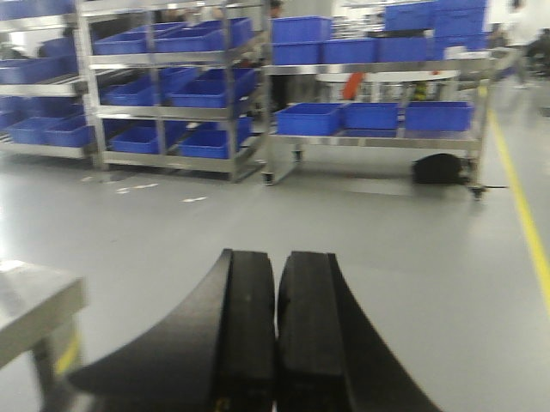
> Please verify whether the lens is less than 20ft from the spot at pixel <157, 48>.
Yes
> distance camera the spot at pixel <178, 55>
[feet] Number only.
10.0
> What depth would a depth sensor at the camera report for the spot at pixel <407, 69> (feet)? Number only.
8.7
